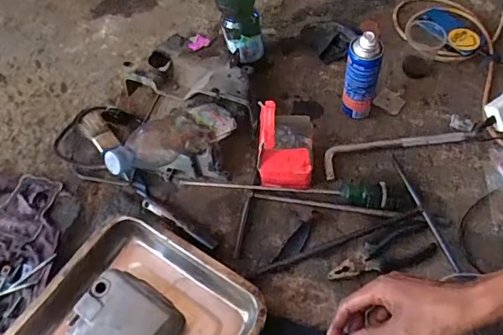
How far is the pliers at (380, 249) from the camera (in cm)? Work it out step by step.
Edge pixels: (328, 280), (435, 243)
Physical size parallel to the image plane ~ 15.6 cm
Size in the image = sqrt((435 - 328)**2 + (280 - 243)**2) = 113 px
Focal length ~ 430 px
Depth = focal length * physical size / size in the image = 430 * 15.6 / 113 = 59.4 cm
